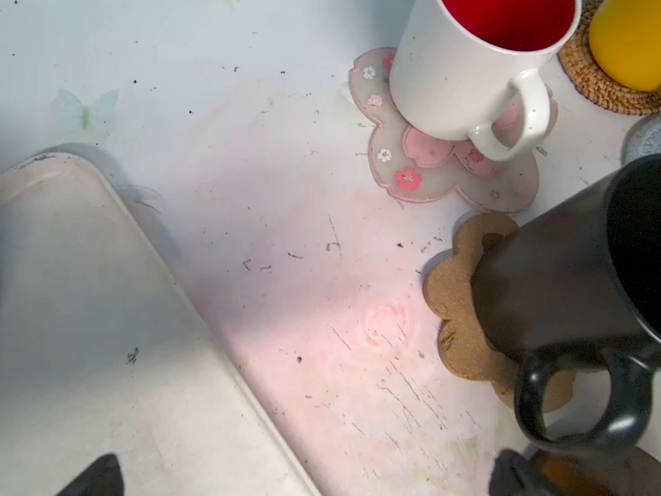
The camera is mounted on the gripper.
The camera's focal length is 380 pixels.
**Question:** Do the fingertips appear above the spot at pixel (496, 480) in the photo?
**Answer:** yes

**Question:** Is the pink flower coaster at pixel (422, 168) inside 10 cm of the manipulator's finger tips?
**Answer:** no

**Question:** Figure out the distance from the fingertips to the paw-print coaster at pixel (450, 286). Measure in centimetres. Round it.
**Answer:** around 17 cm

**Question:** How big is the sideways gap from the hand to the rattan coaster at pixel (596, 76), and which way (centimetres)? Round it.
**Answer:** 22 cm to the right

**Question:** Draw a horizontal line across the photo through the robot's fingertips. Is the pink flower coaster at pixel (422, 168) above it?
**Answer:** yes

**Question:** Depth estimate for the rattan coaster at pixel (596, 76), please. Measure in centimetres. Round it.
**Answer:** around 29 cm

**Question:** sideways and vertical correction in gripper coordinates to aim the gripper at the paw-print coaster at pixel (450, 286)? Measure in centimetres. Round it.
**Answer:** 9 cm to the right, then 4 cm down

